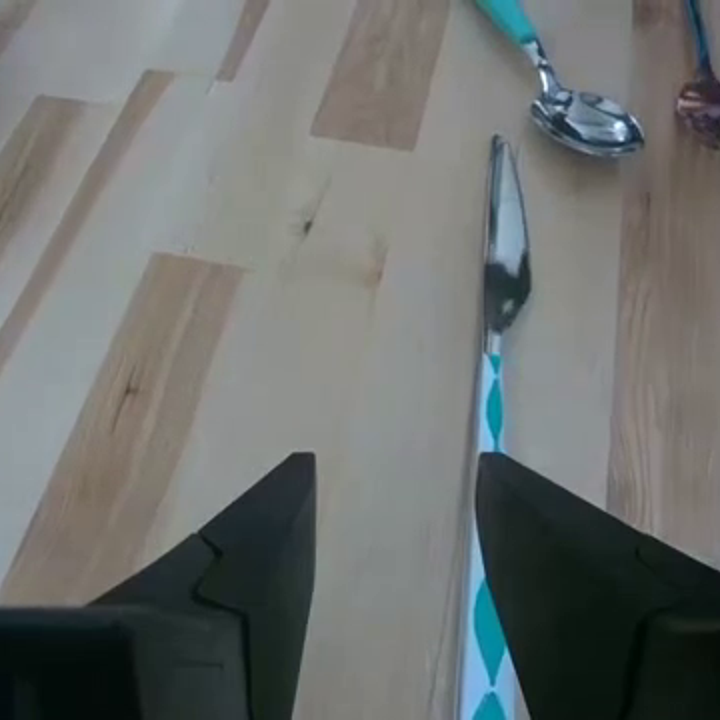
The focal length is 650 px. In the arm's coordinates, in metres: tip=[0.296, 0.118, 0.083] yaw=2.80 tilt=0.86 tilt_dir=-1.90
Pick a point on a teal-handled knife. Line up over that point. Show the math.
Teal-handled knife: at (507, 269)
Going straight down, the gripper lands at: (374, 582)
Error right in the picture: about 0.053 m
Error up in the picture: about 0.111 m
Picture right, in the arm's axes = (cos(yaw), sin(yaw)) = (cos(2.80), sin(2.80)) = (-0.942, 0.335)
Picture up, in the arm's axes = (-sin(yaw), cos(yaw)) = (-0.335, -0.942)
Move = error right * picture right + error up * picture up = 0.053 * (-0.942, 0.335) + 0.111 * (-0.335, -0.942) = (-0.087, -0.087) m
Goal = tip + move = (0.296, 0.118) + (-0.087, -0.087) = (0.209, 0.031) m
Distance to move = sqrt((-0.087)^2 + (-0.087)^2) = 0.123 m
Lined up before moving (within 0.02 m)? 0.123 >= 0.02, so no
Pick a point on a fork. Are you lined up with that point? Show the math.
Fork: at (703, 107)
Going straight down, the gripper lands at: (374, 582)
Error right in the picture: about 0.149 m
Error up in the picture: about 0.197 m
Picture right, in the arm's axes = (cos(yaw), sin(yaw)) = (cos(2.80), sin(2.80)) = (-0.942, 0.335)
Picture up, in the arm's axes = (-sin(yaw), cos(yaw)) = (-0.335, -0.942)
Move = error right * picture right + error up * picture up = 0.149 * (-0.942, 0.335) + 0.197 * (-0.335, -0.942) = (-0.206, -0.136) m
Goal = tip + move = (0.296, 0.118) + (-0.206, -0.136) = (0.090, -0.018) m
Distance to move = sqrt((-0.206)^2 + (-0.136)^2) = 0.247 m
Lined up (within 0.02 m)? 0.247 >= 0.02, so no
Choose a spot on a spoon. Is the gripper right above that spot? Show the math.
Spoon: at (579, 119)
Going straight down, the gripper lands at: (374, 582)
Error right in the picture: about 0.088 m
Error up in the picture: about 0.179 m
Picture right, in the arm's axes = (cos(yaw), sin(yaw)) = (cos(2.80), sin(2.80)) = (-0.942, 0.335)
Picture up, in the arm's axes = (-sin(yaw), cos(yaw)) = (-0.335, -0.942)
Move = error right * picture right + error up * picture up = 0.088 * (-0.942, 0.335) + 0.179 * (-0.335, -0.942) = (-0.143, -0.139) m
Goal = tip + move = (0.296, 0.118) + (-0.143, -0.139) = (0.153, -0.021) m
Distance to move = sqrt((-0.143)^2 + (-0.139)^2) = 0.199 m
Lined up (within 0.02 m)? 0.199 >= 0.02, so no
